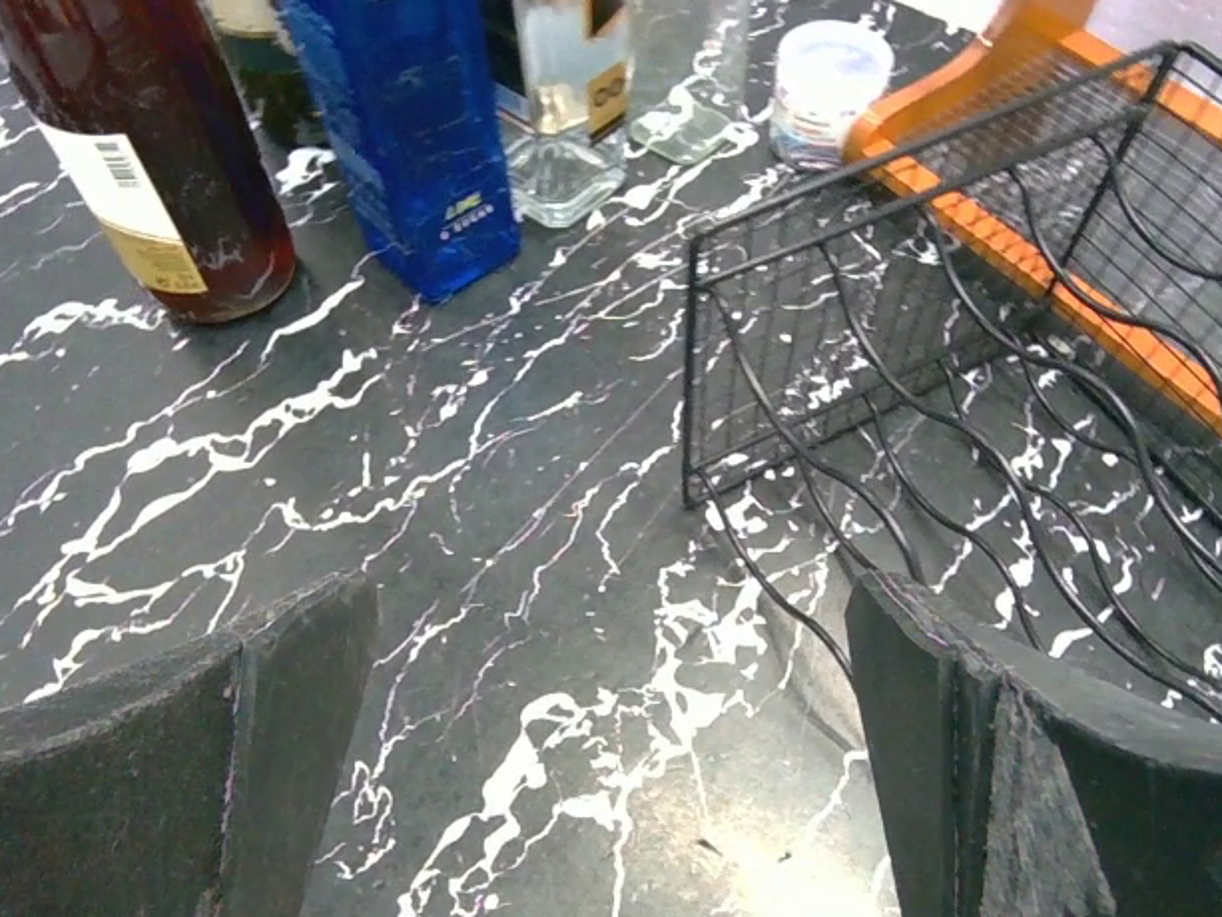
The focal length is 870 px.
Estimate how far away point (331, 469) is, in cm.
37.7
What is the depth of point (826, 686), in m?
0.33
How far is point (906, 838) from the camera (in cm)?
11.8
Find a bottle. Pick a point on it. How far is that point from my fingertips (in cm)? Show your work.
Where the fingertips would meet: pixel (613, 590), depth ≈ 14.9 cm
Bottle: pixel (114, 64), depth ≈ 30.5 cm
Ahead = object depth − fingertip depth = 30.5 − 14.9 = 15.6 cm
Right of the fingertips ≈ -18.7 cm
Down from the fingertips ≈ -16.9 cm
Total distance = √(ahead² + right² + down²) = √(15.6² + (-18.7)² + (-16.9)²) = 29.6 cm
